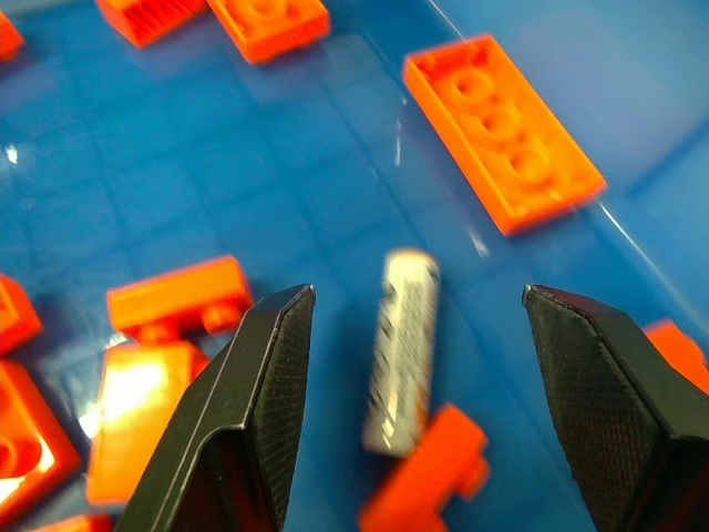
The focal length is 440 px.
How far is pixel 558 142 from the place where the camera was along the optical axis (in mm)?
128

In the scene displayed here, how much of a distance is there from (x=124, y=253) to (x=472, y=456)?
108 millimetres

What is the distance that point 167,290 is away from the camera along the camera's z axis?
0.106 meters

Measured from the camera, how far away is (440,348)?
0.379 ft

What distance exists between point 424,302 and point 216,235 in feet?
0.210

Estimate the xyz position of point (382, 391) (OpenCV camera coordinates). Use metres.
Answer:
(0.008, 0.030, 0.103)

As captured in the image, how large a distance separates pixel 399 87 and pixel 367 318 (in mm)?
87

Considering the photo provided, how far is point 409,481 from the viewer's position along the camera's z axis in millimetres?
94

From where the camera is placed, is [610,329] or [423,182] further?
[423,182]

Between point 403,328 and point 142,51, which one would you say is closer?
point 403,328

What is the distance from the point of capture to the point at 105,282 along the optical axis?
12.3cm

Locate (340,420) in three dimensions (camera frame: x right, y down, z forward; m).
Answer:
(-0.002, 0.038, 0.106)

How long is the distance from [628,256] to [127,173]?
0.157 m

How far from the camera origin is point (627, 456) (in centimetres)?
6.4

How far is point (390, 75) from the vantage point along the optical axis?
0.514 feet

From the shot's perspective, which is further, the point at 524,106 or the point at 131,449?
the point at 524,106

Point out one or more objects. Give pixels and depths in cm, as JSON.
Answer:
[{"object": "battery", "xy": [399, 347], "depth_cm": 10.6}]

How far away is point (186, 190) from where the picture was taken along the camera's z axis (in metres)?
0.136
